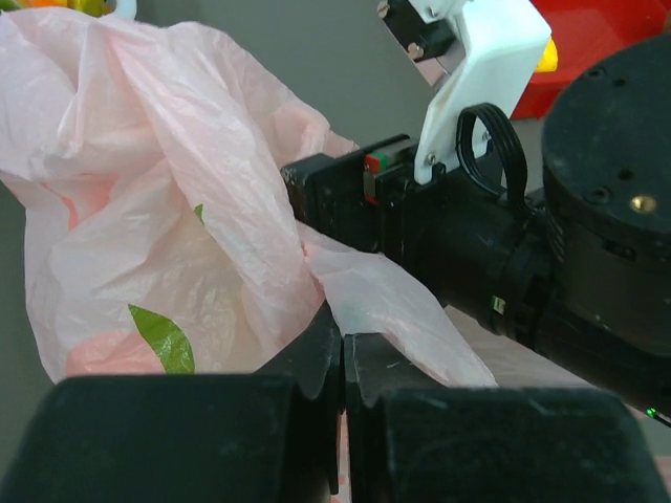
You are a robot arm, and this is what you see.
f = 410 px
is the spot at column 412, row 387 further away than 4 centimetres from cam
yes
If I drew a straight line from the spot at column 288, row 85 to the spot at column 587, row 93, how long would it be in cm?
The distance is about 38.8 centimetres.
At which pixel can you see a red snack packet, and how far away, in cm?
I can't find the red snack packet in this picture.
